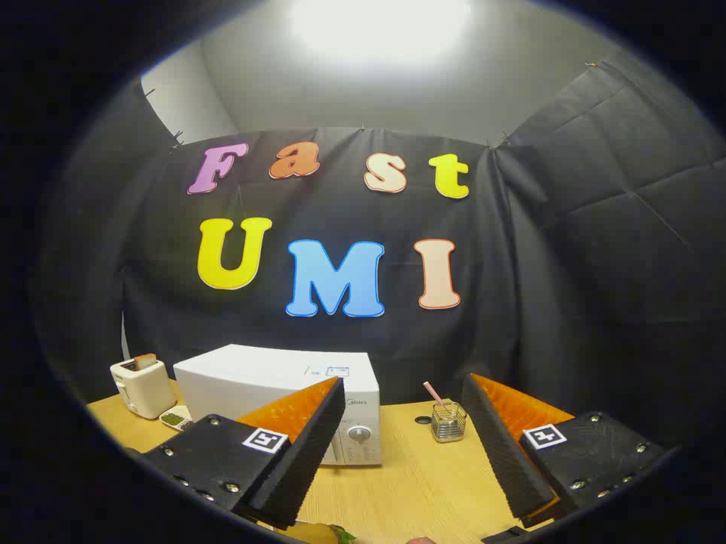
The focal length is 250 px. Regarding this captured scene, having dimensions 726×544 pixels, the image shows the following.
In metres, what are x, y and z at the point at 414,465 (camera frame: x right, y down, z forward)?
(0.082, 0.467, 0.356)

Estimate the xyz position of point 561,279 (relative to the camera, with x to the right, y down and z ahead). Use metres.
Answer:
(0.580, 0.018, 0.561)

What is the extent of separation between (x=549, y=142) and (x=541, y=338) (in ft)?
2.62

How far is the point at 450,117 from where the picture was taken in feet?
4.17

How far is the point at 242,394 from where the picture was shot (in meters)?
0.33

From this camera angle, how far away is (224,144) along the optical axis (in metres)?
1.00

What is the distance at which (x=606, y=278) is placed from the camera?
15.64 inches

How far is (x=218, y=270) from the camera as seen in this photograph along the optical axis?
85.0cm

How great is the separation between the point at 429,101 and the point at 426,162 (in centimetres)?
78.1

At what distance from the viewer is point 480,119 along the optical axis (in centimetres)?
122.3

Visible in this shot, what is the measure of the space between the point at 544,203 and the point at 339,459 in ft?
3.25

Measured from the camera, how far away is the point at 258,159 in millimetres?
980

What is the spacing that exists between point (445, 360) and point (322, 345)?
45.0 cm

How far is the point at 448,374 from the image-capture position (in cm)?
80.7

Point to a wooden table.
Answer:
(405, 483)

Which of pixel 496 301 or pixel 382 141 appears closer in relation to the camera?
pixel 496 301

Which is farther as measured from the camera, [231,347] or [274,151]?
[274,151]

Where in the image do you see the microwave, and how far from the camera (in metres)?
(284, 389), 0.335 metres

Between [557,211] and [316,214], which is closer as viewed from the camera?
[557,211]
